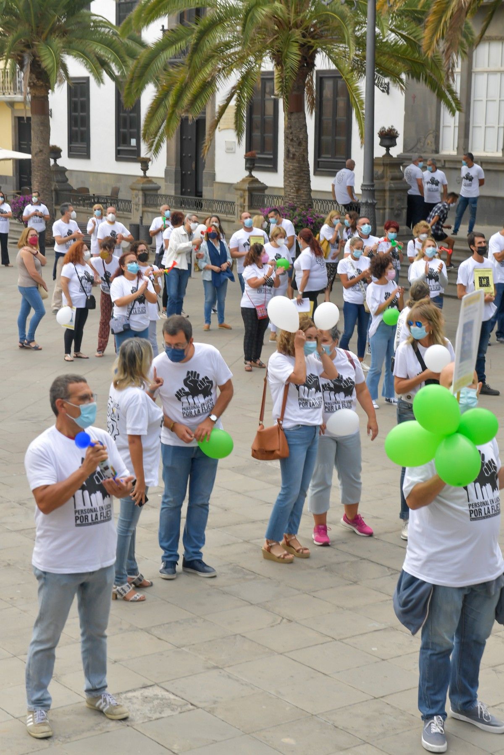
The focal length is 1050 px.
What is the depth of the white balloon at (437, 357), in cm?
625.4
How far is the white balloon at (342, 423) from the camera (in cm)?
750.4
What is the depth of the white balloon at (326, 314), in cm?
753.1
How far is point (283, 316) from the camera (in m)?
7.221
